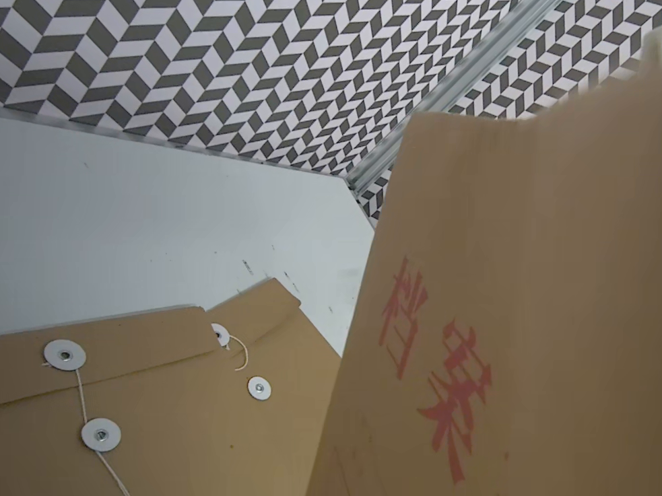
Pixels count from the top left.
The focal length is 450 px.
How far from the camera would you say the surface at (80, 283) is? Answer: ~47.8 cm.
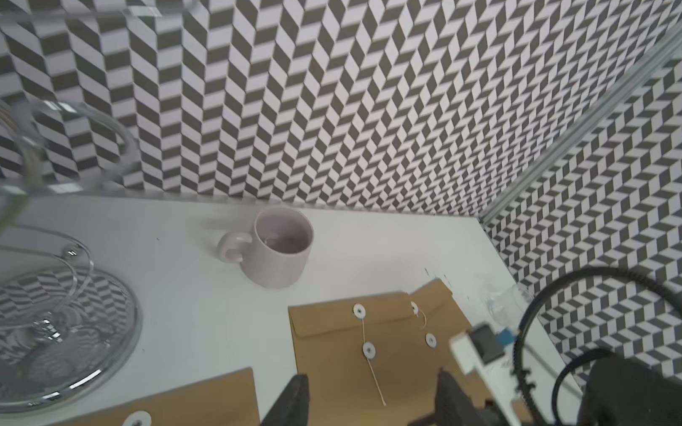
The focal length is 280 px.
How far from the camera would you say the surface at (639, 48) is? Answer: ~54.1 cm.
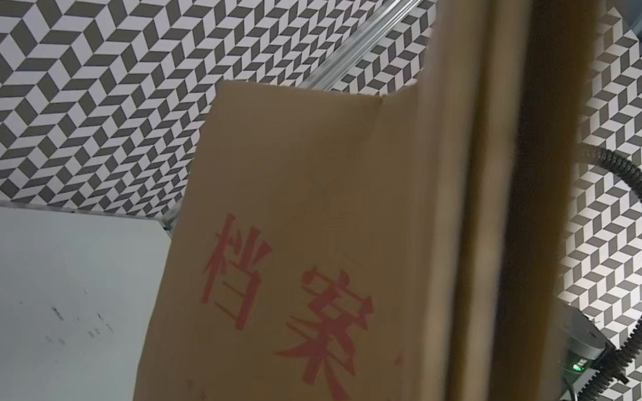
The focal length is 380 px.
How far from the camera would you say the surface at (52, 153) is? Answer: ~59.1 cm.
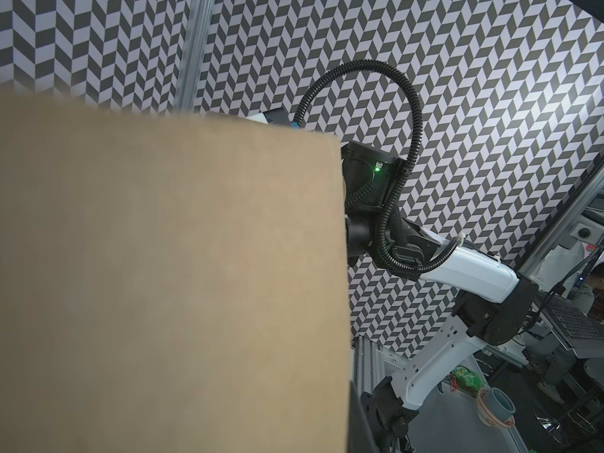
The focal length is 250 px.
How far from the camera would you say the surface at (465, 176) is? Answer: ~64.4 cm.
